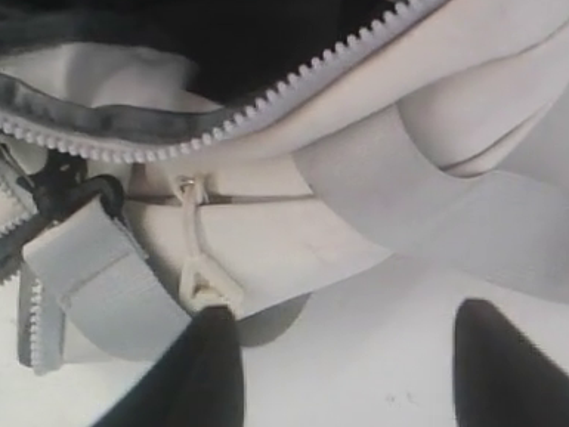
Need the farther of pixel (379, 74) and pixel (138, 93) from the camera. Pixel (138, 93).
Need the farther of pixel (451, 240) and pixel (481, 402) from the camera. Pixel (451, 240).
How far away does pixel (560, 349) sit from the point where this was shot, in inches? 10.4 inches.
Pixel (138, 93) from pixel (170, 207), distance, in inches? 2.7 inches.
